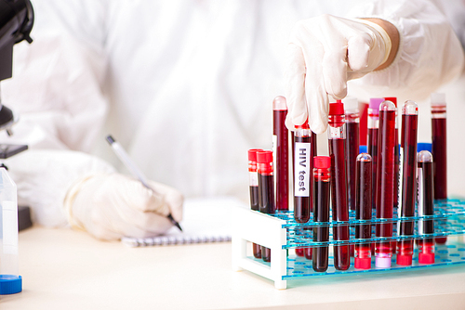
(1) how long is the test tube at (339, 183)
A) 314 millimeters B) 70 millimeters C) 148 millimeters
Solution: C) 148 millimeters
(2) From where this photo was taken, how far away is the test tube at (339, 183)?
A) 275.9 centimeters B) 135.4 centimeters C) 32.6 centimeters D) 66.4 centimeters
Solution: D) 66.4 centimeters
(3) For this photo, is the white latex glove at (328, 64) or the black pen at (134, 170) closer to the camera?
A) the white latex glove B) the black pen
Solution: A) the white latex glove
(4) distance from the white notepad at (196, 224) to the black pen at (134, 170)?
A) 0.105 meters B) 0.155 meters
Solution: A) 0.105 meters
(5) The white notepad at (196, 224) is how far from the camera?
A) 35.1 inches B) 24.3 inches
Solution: A) 35.1 inches
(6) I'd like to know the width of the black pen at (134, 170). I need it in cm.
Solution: 0.9 centimeters
